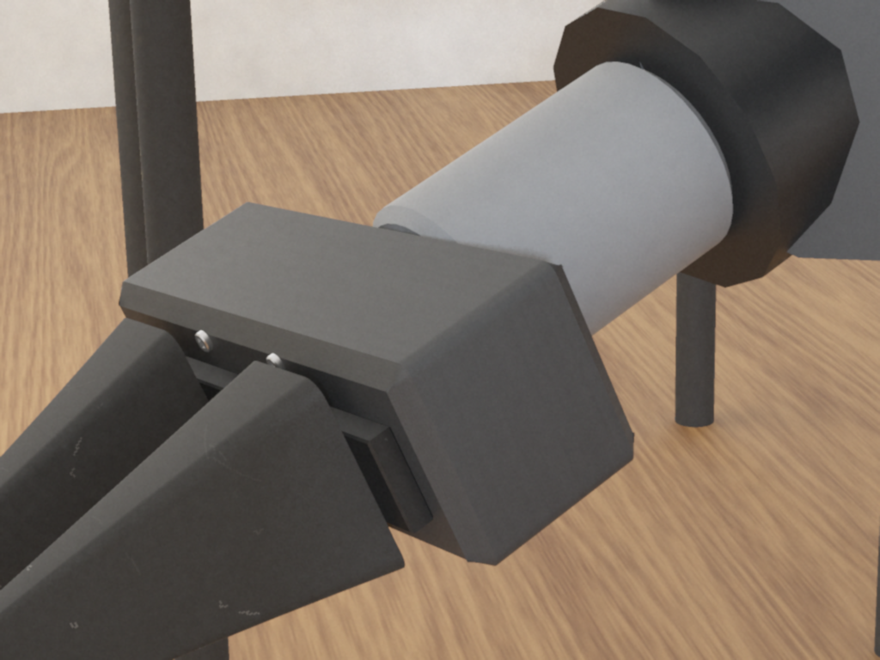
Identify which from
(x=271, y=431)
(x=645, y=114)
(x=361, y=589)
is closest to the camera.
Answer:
(x=271, y=431)

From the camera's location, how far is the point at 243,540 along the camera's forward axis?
422mm

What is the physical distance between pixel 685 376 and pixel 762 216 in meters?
1.005

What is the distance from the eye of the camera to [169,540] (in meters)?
0.418

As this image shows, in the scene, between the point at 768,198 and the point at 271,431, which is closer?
the point at 271,431

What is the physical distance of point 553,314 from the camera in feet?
1.383

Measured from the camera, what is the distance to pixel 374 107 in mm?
2600

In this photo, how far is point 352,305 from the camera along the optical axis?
441 mm

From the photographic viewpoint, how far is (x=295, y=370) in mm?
441

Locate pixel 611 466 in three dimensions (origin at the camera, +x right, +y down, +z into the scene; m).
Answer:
(0.035, 0.028, 0.435)

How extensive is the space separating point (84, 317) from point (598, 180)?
1357mm

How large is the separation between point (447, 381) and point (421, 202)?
7.6 centimetres

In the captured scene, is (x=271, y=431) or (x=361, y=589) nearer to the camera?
(x=271, y=431)

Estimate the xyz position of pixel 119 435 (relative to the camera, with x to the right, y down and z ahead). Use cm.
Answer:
(-7.1, 2.3, 46.7)

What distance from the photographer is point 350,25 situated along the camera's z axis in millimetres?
2673

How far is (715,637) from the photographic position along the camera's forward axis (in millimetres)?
1184

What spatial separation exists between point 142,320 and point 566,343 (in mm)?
125

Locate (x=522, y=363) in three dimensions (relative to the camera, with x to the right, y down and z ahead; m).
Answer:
(0.016, 0.007, 0.419)

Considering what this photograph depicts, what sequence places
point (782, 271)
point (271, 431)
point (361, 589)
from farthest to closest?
point (782, 271) → point (361, 589) → point (271, 431)

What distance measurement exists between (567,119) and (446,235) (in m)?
0.045

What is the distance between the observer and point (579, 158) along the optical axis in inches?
18.89

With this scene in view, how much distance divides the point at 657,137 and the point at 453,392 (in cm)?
10.5

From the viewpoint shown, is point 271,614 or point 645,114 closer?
point 271,614
